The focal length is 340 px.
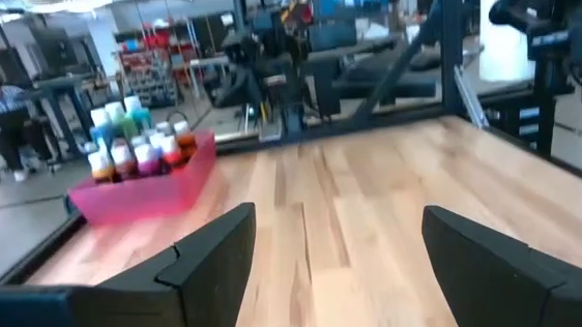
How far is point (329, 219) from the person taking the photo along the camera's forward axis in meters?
0.37

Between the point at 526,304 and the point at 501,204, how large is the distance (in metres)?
0.33

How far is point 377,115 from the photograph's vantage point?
627 millimetres

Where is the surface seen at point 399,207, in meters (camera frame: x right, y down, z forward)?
(0.120, 0.049, 0.366)

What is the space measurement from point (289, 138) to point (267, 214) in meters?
0.23

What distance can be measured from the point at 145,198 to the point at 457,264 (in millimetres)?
427

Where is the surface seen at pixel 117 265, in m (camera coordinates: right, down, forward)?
(-0.188, 0.111, 0.375)

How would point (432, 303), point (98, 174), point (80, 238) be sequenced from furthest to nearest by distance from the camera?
point (98, 174)
point (80, 238)
point (432, 303)

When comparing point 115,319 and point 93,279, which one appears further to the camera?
point 93,279

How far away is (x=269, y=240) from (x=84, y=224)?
0.923ft

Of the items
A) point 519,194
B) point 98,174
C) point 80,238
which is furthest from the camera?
point 98,174

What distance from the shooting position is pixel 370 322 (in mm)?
251

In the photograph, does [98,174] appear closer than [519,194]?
No

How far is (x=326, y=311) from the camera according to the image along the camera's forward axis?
0.27 m

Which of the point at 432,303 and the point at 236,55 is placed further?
the point at 236,55

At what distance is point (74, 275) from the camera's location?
0.37 metres

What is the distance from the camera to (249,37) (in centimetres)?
54.1

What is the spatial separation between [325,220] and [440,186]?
0.470 ft

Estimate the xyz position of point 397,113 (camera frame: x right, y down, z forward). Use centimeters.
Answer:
(20.0, -9.4, 61.8)

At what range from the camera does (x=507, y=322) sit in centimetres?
6.6

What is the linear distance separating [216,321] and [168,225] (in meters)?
0.38

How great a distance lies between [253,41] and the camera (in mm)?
545

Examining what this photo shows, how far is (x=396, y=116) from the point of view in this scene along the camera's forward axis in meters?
0.60
